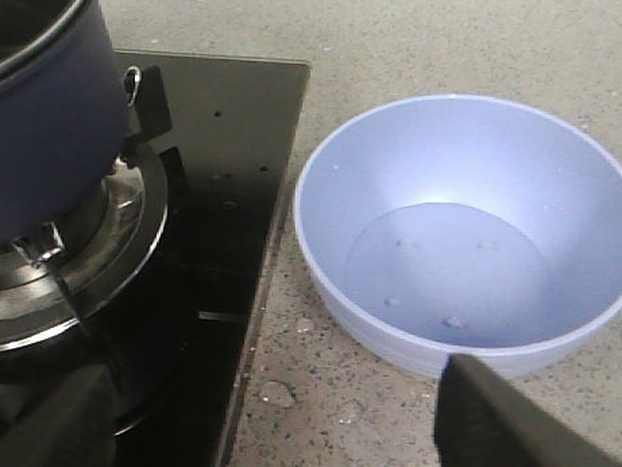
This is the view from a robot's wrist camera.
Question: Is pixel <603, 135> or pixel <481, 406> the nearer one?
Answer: Pixel <481, 406> is closest.

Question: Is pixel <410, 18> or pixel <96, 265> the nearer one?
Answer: Pixel <96, 265> is closest.

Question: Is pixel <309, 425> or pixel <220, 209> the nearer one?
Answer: Pixel <309, 425> is closest.

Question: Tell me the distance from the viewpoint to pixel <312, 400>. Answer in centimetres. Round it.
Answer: Roughly 32cm.

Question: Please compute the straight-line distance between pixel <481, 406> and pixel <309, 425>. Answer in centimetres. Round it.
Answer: roughly 22cm

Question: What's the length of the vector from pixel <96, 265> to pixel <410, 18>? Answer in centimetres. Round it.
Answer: Estimated: 31cm.

